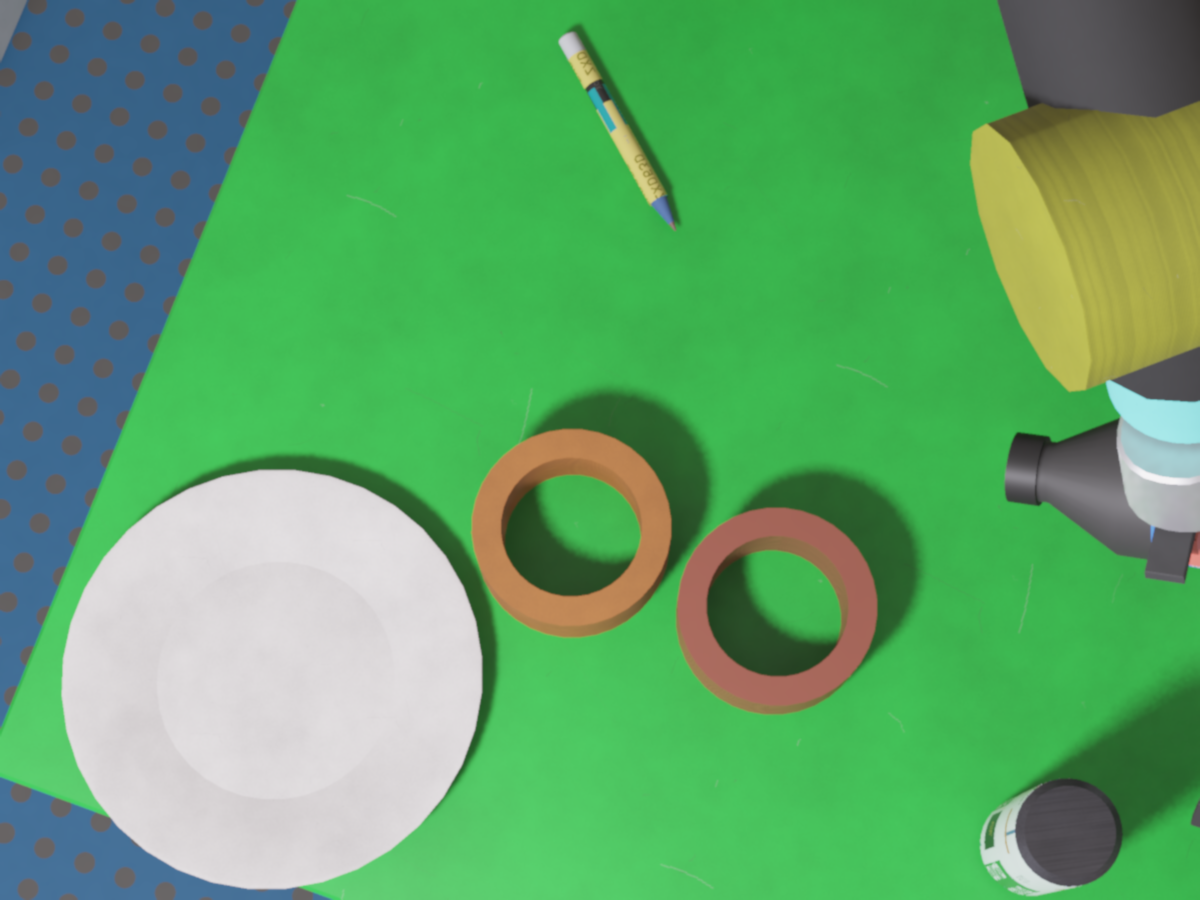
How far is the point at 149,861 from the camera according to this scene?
7.465 feet

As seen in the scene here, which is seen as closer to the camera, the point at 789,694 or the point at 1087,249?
the point at 1087,249

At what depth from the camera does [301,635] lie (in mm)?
1423

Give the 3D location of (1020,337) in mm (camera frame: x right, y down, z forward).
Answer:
(237, -63, 1458)

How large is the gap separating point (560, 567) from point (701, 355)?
5.68 inches

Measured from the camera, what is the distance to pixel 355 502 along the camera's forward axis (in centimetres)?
142.3

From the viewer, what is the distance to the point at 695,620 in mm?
1378

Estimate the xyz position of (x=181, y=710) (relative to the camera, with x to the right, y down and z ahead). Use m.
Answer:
(-0.229, 0.143, 1.415)

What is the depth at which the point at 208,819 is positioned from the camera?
54.98 inches

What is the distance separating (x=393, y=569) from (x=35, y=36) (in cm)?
118.4

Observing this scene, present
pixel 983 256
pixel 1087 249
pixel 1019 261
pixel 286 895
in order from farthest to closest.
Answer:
1. pixel 286 895
2. pixel 983 256
3. pixel 1019 261
4. pixel 1087 249

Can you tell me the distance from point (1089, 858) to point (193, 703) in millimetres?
490

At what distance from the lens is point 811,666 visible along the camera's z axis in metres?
1.421

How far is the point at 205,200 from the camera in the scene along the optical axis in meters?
2.398

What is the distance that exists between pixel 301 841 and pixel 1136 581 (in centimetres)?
47.9

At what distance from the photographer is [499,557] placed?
4.548 feet

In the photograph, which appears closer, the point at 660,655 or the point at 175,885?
the point at 660,655
